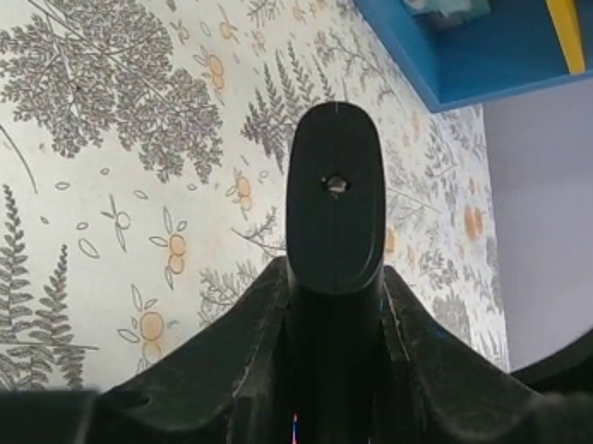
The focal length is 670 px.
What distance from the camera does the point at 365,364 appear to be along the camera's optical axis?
9.9cm

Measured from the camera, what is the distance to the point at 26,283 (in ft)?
0.70

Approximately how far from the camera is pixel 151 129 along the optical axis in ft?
0.91

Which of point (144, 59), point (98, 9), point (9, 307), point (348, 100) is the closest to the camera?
point (9, 307)

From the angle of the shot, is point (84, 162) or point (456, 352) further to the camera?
point (84, 162)

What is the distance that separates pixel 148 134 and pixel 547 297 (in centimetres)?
63.9

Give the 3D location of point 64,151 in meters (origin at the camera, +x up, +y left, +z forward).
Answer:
(0.024, 0.080, 0.236)

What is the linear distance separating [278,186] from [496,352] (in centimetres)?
44.2

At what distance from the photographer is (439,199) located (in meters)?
0.61

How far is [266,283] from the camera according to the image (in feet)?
0.41

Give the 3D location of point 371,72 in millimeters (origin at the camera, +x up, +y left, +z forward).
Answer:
(113, -57, 504)

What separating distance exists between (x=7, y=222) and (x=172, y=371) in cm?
14.6

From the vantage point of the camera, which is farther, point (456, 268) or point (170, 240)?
point (456, 268)

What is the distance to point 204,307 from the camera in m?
0.29

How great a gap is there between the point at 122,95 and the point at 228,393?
0.684 feet

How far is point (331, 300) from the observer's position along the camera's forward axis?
89 millimetres

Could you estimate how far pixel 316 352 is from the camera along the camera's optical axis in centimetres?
9.7

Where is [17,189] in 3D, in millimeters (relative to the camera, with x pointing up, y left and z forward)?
(10, 87, 217)

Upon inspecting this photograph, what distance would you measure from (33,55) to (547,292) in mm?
695

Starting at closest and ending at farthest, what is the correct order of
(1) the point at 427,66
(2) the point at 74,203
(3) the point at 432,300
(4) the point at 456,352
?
(4) the point at 456,352 → (2) the point at 74,203 → (3) the point at 432,300 → (1) the point at 427,66

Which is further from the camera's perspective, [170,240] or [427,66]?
[427,66]

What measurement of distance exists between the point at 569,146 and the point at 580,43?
28.4cm

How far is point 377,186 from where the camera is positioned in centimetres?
9.7
